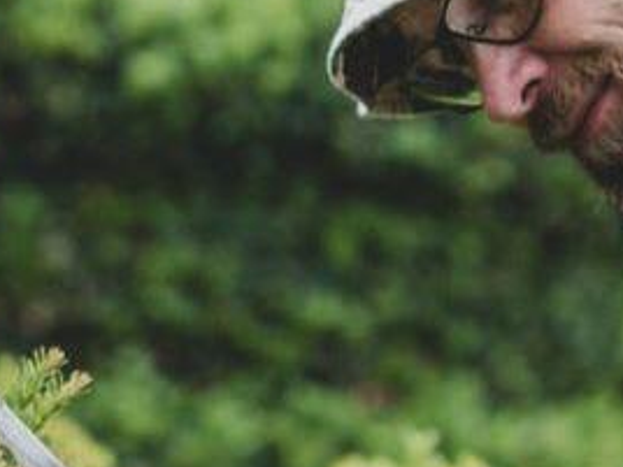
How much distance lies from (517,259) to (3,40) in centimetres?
201

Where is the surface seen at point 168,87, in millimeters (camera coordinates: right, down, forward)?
(-467, -479, 6190)

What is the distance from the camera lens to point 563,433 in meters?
6.60

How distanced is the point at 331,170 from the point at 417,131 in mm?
344

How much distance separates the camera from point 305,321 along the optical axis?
21.5 feet

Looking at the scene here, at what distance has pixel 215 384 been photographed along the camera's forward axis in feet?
21.8

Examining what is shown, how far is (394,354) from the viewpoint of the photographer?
264 inches

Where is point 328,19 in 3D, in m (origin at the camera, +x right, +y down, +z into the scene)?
(0.06, -0.73, 6.39)

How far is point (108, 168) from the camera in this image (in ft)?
21.2

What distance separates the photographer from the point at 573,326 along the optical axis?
277 inches

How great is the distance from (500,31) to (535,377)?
439 cm

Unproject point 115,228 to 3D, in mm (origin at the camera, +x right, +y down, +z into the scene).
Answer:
(-673, -16, 6503)

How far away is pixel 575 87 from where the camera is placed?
8.86ft

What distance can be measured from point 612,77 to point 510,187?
13.2 feet

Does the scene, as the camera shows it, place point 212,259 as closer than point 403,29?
No

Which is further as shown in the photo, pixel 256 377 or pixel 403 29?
pixel 256 377

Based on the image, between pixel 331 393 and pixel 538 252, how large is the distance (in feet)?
3.15

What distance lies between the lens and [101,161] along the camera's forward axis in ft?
21.1

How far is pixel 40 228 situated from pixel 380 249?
3.89ft

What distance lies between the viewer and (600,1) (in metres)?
2.67
